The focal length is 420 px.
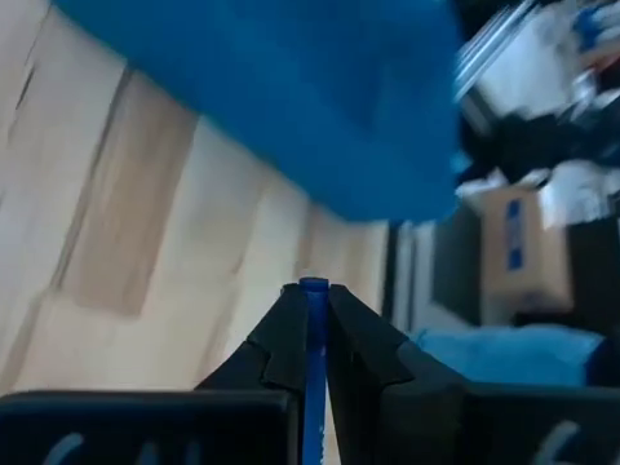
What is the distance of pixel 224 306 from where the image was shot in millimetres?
212

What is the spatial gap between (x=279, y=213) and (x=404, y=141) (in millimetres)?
124

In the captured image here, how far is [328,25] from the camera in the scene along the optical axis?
324mm

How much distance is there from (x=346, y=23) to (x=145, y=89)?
20.6 cm

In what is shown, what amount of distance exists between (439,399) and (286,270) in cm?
20.5

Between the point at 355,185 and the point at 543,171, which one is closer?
the point at 355,185

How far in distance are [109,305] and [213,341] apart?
5.6cm

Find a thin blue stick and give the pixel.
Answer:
(311,362)

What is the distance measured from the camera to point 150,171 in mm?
193

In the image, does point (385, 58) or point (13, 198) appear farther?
point (385, 58)

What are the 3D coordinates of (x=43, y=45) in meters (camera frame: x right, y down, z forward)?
(-0.111, -0.078, 0.165)

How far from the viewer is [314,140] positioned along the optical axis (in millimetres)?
219

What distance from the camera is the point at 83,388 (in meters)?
0.156

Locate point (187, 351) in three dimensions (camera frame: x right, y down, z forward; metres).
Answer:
(-0.058, 0.056, 0.192)

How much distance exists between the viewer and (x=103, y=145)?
6.99 inches

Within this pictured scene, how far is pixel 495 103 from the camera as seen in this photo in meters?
0.532

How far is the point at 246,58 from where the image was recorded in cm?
17.6
